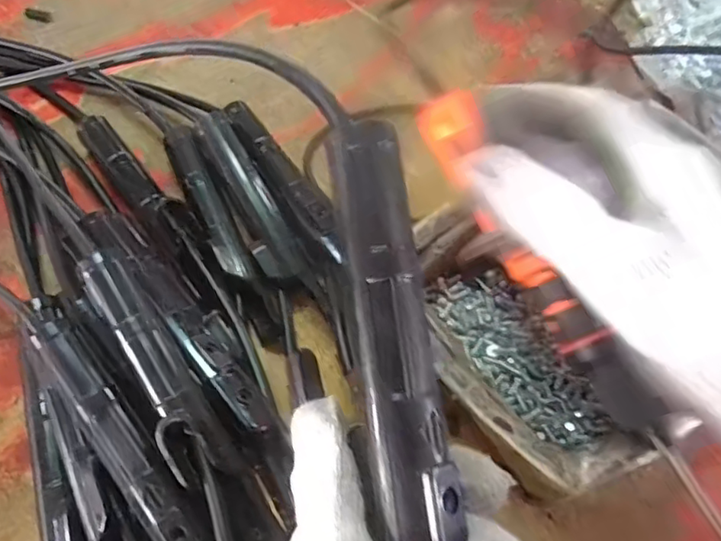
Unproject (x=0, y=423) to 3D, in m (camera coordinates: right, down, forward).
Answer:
(-0.241, 0.103, 0.356)

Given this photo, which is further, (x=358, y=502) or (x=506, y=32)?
(x=506, y=32)

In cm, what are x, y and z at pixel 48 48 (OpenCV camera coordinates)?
(-30.2, -21.5, 52.4)

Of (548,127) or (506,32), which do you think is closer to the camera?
(548,127)

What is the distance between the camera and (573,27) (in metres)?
0.603

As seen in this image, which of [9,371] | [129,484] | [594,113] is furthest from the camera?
[9,371]

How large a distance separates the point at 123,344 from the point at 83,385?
32 mm

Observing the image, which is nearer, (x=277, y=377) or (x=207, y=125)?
(x=277, y=377)

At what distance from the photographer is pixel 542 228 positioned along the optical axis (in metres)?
0.231

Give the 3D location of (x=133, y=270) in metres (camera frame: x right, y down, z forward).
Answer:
(-0.150, 0.000, 0.366)

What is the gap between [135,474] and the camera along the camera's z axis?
289 mm

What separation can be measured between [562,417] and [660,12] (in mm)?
409

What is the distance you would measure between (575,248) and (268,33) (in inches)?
17.39

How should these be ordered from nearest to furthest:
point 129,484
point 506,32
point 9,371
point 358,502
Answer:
point 358,502
point 129,484
point 9,371
point 506,32

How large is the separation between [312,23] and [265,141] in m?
0.178

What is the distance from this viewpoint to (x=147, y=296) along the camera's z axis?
0.347 metres

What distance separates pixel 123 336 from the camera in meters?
0.320

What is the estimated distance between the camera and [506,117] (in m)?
0.278

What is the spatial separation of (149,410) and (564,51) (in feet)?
1.576

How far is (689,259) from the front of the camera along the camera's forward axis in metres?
0.226

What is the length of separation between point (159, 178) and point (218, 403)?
22.7 centimetres

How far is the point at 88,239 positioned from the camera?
0.367 meters

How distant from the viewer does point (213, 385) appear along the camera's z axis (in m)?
0.327
